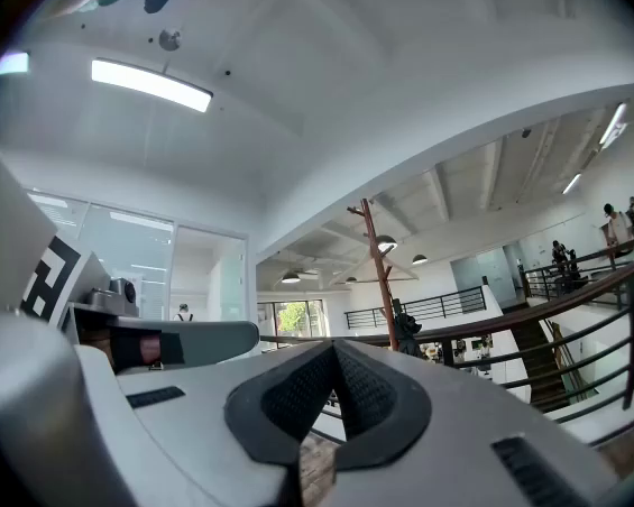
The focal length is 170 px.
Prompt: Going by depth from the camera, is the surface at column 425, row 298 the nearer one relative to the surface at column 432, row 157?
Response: no

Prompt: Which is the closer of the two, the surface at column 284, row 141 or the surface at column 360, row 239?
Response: the surface at column 284, row 141

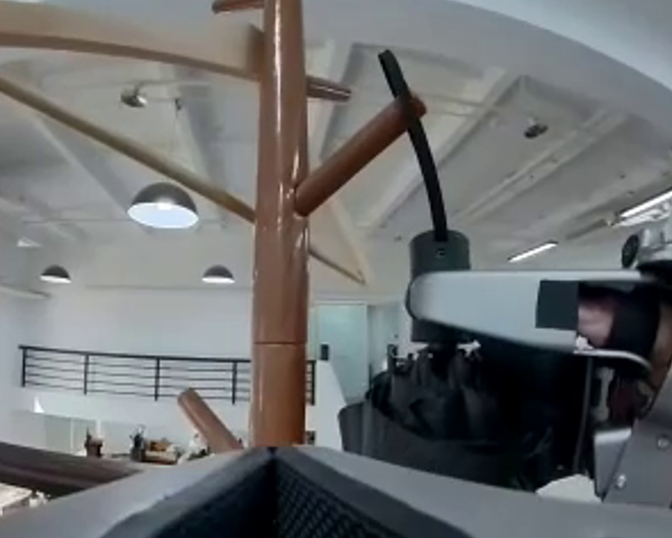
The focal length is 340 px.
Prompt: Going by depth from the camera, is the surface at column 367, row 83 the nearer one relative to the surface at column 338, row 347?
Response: yes

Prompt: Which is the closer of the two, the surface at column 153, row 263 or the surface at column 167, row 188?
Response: the surface at column 167, row 188

